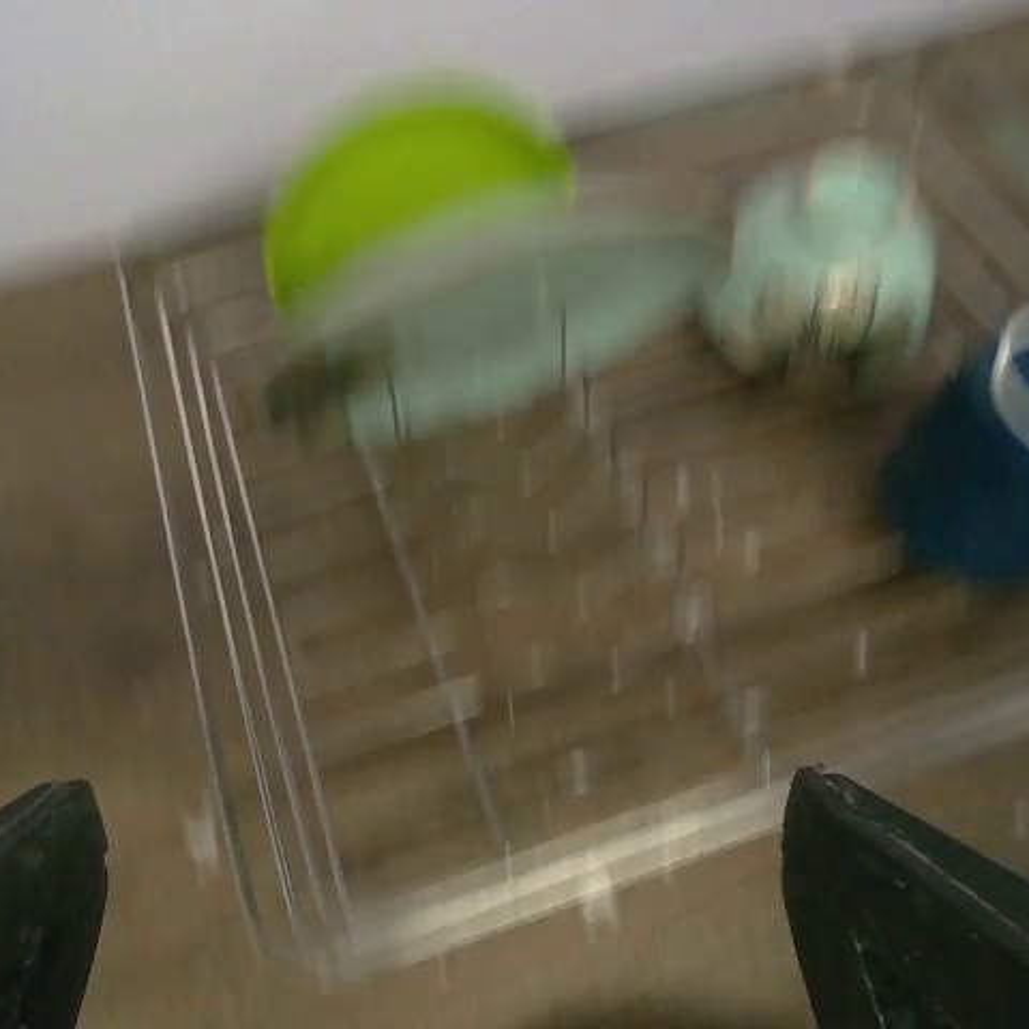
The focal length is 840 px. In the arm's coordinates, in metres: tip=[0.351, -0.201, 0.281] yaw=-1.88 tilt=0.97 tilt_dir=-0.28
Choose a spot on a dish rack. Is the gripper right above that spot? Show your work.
Dish rack: pixel (522, 663)
Going straight down, the gripper lands at: (471, 961)
Gap right in the image ≈ 0.026 m
Gap up in the image ≈ 0.120 m
Image right, in the arm's axes = (cos(yaw), sin(yaw)) = (cos(-1.88), sin(-1.88)) = (-0.304, -0.953)
Image up, in the arm's axes = (-sin(yaw), cos(yaw)) = (0.953, -0.304)
Move = gap right · image right + gap up · image up = 0.026 · (-0.304, -0.953) + 0.120 · (0.953, -0.304) = (0.106, -0.061) m
New position = tip + move = (0.351, -0.201) + (0.106, -0.061) = (0.457, -0.262) m
Length of the move = √(0.106² + (-0.061)²) = 0.122 m
Lined up (within 0.02 m)? 0.122 ≥ 0.02, so no
